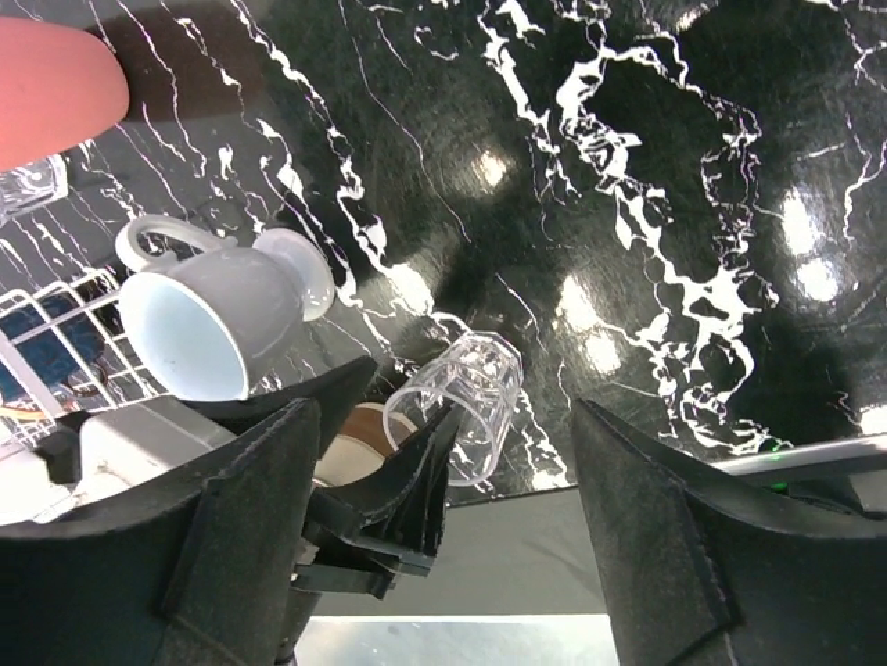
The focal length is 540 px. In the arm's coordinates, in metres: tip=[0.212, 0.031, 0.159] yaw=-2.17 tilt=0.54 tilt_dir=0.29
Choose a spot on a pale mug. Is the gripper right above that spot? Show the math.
Pale mug: at (222, 312)
Where the gripper would land: (574, 233)
Error right in the picture ≈ -0.145 m
Error up in the picture ≈ -0.030 m
Picture right, in the arm's axes = (cos(yaw), sin(yaw)) = (cos(-2.17), sin(-2.17)) = (-0.564, -0.826)
Picture up, in the arm's axes = (-sin(yaw), cos(yaw)) = (0.826, -0.564)
Move = error right · picture right + error up · picture up = -0.145 · (-0.564, -0.826) + (-0.030) · (0.826, -0.564) = (0.057, 0.137) m
Target = tip + move = (0.212, 0.031) + (0.057, 0.137) = (0.269, 0.168) m
Length of the move = √(0.057² + 0.137²) = 0.148 m
Lined up (within 0.02 m)? 0.148 ≥ 0.02, so no
